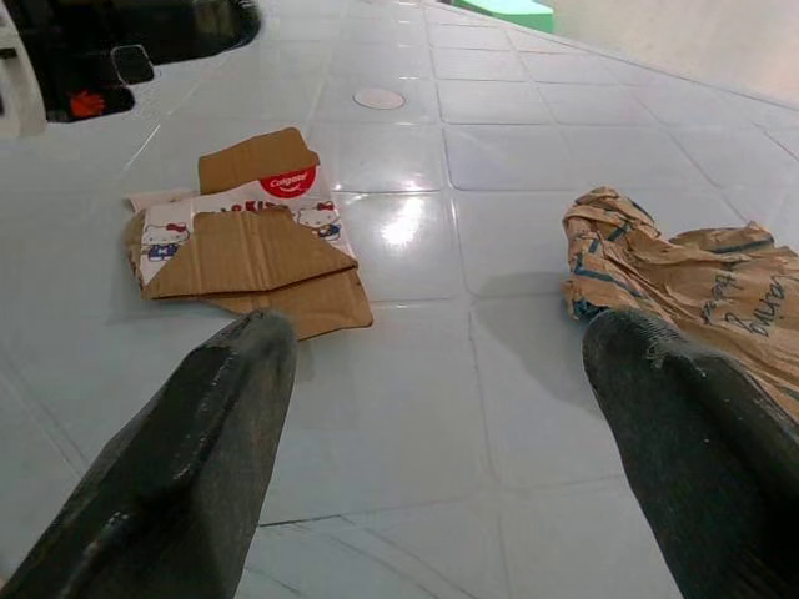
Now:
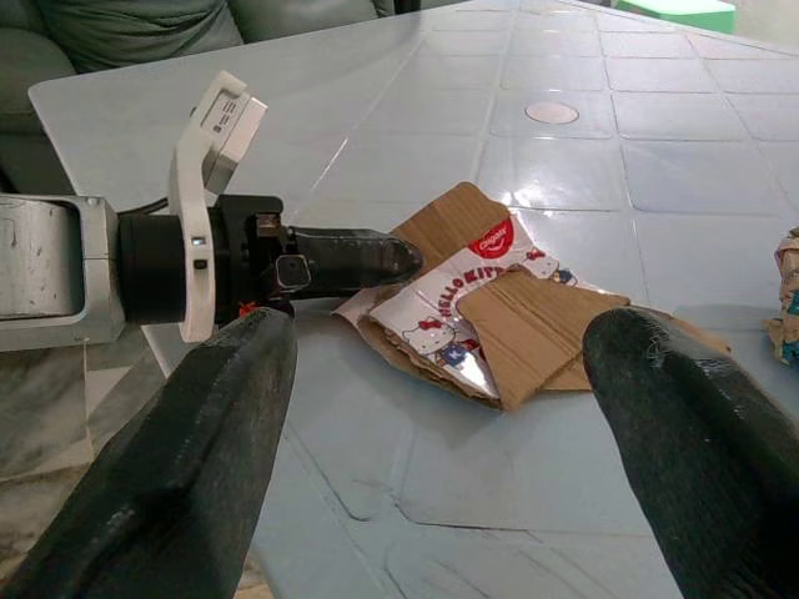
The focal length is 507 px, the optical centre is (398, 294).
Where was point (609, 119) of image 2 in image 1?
[433, 104]
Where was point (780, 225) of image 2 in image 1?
[572, 197]
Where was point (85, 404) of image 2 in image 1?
out of view
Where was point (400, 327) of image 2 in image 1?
moved
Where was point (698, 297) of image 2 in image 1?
[506, 267]
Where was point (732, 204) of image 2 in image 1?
[538, 180]
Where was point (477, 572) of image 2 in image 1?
[278, 568]
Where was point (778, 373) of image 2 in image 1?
[570, 330]
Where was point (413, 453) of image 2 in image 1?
hidden
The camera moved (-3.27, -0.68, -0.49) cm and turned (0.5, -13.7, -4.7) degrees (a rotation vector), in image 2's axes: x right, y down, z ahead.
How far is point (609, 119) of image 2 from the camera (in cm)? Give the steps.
Same point in image 1: (433, 104)
Lens distortion: small
Without the rotation = (433, 104) rotated by (-0.5, 13.7, 4.7) degrees = (575, 108)
Shift in x = 575 - 609 = -34 px
Pixels from centre = 575 - 398 = 177 px
Depth = (focal length · move right - pixels from centre · move ahead) / shift = (507 · (-3.27) - 177 · (-0.49)) / (-34) = (-1657.89 - (-86.73)) / (-34) = -1571.16 / (-34) = 46.2 cm
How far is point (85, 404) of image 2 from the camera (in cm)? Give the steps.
Same point in image 1: out of view, so can't triangulate
Depth ≈ 110.6 cm
